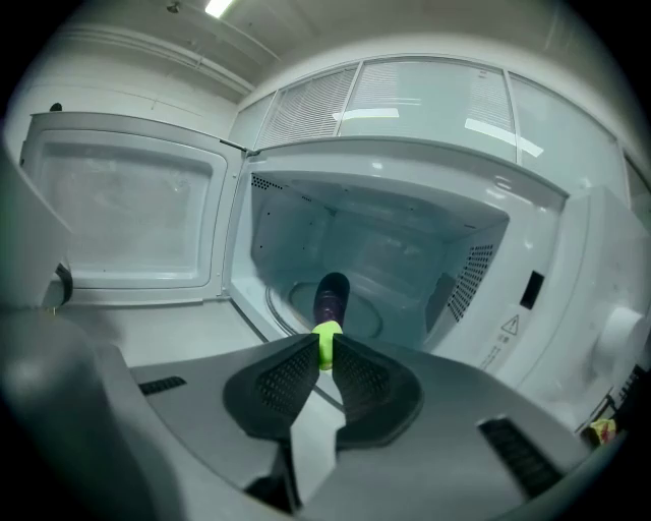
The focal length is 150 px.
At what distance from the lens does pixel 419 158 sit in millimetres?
83

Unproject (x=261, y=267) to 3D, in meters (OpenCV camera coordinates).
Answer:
(-0.122, 0.016, 0.281)

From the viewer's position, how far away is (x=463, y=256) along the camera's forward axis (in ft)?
0.471

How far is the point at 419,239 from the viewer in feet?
1.006

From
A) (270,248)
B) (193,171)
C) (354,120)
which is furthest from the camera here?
(354,120)

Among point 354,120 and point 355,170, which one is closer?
point 355,170

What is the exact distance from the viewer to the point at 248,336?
19.4 centimetres

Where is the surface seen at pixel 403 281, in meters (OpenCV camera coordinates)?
(0.180, 0.053, 0.333)

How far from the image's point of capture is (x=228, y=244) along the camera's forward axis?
214 mm

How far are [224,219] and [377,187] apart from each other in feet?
0.674

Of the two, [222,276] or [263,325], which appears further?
[222,276]

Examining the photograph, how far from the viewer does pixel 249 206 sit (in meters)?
0.212

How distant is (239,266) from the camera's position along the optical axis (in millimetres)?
237

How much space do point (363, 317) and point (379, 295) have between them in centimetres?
12.1

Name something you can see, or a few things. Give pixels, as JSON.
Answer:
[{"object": "dark purple eggplant", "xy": [331, 294]}]

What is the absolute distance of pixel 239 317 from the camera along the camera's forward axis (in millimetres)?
222

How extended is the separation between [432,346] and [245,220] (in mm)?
281

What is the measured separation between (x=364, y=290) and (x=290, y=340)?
0.291 metres
